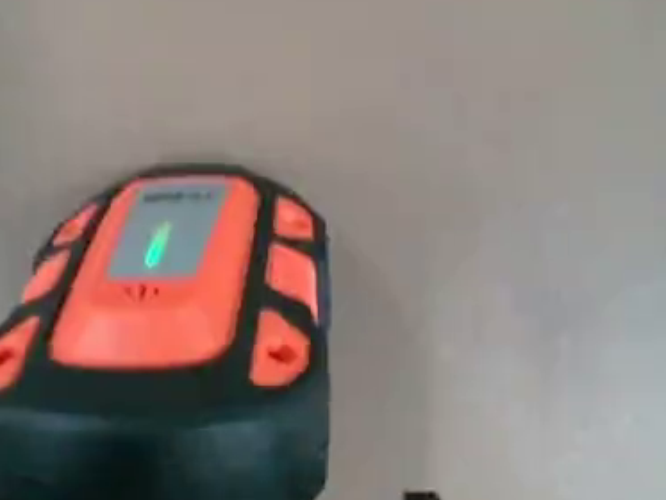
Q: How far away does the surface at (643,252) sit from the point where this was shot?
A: 20.0 centimetres
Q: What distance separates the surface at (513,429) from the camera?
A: 20.3 centimetres
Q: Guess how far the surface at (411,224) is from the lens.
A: 19.6 centimetres
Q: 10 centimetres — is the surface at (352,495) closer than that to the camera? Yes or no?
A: no
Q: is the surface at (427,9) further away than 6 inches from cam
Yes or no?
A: yes
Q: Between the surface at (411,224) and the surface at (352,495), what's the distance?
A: 8.1 centimetres
